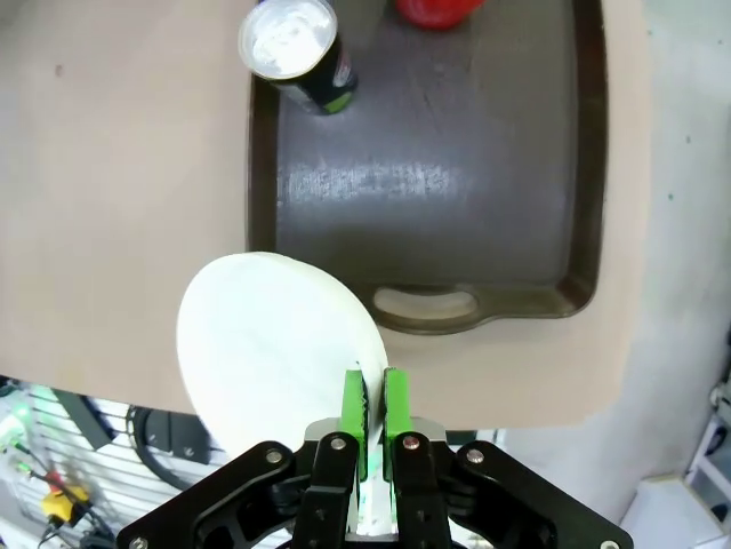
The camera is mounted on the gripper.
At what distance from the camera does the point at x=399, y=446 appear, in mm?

Maybe 106 millimetres.

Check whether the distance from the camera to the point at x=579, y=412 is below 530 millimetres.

Yes

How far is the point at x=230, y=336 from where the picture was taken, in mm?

It's roughly 179 millimetres from the lens.

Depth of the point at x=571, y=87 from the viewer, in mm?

The point at x=571, y=87 sits about 298 millimetres away.

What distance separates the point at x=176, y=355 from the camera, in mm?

That's 365 millimetres.

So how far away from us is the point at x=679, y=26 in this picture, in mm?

Estimated at 1020 millimetres.

